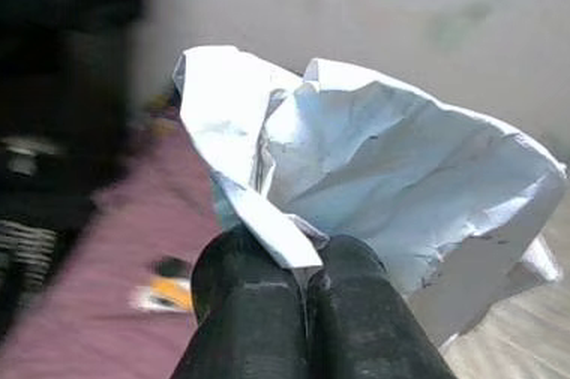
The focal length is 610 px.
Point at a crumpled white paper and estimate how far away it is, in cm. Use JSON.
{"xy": [395, 188], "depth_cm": 11.2}
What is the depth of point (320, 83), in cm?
10.8
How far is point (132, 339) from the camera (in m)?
0.672
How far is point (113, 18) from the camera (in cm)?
99.7
